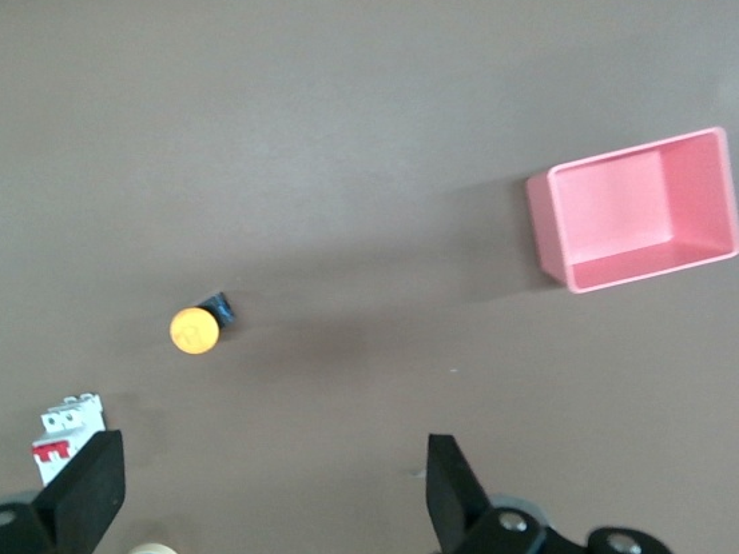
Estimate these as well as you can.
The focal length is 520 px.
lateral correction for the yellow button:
left
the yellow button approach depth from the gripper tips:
25.9 cm
